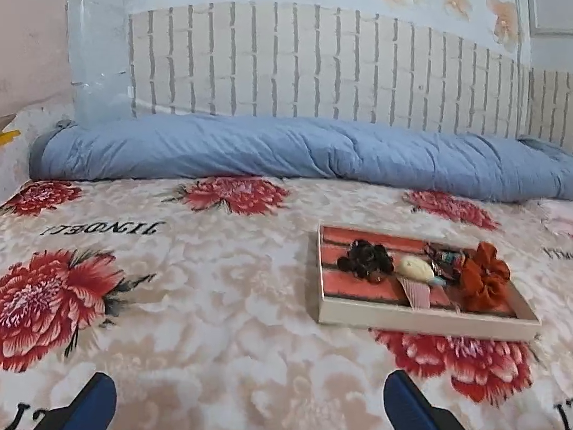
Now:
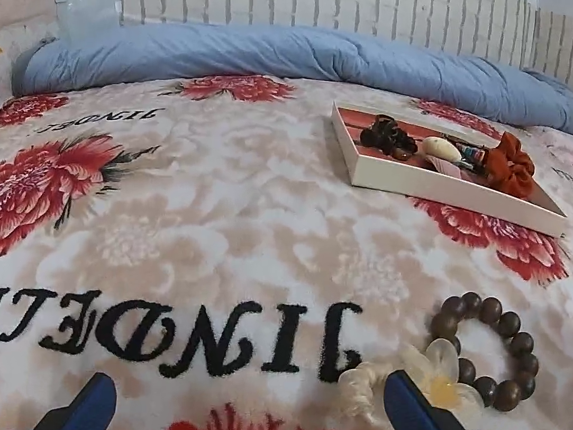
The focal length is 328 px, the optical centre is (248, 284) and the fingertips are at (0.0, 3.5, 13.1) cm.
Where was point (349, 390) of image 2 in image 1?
out of view
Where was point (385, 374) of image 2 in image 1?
out of view
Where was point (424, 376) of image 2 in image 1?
out of view
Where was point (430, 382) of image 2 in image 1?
out of view
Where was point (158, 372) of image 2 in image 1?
out of view
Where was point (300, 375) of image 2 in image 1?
out of view
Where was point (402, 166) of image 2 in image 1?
[366, 305]
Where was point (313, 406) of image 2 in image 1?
out of view
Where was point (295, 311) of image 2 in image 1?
out of view
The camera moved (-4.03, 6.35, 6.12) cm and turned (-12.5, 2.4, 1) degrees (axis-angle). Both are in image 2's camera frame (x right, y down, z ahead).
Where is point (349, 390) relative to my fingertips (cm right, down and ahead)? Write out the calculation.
Match in image 1: out of view, so can't triangulate
Depth: about 14.6 cm
Right of the camera: about 4.8 cm
Down from the camera: about 5.1 cm
From the fingertips = (right, down, depth) - fingertips = (4.8, 5.1, 14.6) - (0.0, 3.5, 13.1) = (4.8, 1.6, 1.5) cm
Would closing now pinch that exact spot? no
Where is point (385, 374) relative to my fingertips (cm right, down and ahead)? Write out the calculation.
Match in image 1: out of view, so can't triangulate
Depth: about 14.9 cm
Right of the camera: about 6.9 cm
Down from the camera: about 4.5 cm
From the fingertips = (right, down, depth) - fingertips = (6.9, 4.5, 14.9) - (0.0, 3.5, 13.1) = (6.9, 1.0, 1.8) cm
Would closing now pinch that exact spot? no
